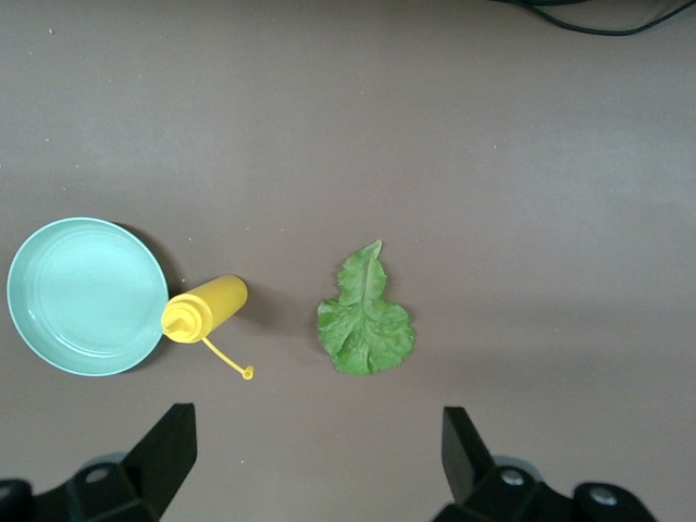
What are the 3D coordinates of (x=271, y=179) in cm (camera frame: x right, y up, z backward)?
(-9.7, 10.1, -51.4)

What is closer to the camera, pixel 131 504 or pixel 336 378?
pixel 131 504

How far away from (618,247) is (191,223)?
0.531 metres

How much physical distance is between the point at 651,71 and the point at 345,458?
61.2 cm

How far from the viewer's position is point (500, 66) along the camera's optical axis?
0.494 meters

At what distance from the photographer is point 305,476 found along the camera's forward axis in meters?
0.564

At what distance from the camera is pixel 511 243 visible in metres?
0.520

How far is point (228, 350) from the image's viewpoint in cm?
54.3

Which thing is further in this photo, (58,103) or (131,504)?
(58,103)

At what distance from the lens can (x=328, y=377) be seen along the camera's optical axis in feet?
1.792

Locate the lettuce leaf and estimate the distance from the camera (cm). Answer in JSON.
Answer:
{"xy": [365, 315], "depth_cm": 52.4}

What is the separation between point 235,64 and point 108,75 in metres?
0.155

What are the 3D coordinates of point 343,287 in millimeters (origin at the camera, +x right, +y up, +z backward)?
(-10, -31, -523)

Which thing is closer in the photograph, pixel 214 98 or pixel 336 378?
pixel 214 98

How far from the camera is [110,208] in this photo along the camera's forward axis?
521 mm

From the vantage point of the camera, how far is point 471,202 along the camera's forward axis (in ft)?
1.688

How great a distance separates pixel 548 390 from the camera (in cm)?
54.4

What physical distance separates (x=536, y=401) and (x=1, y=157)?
0.743 m
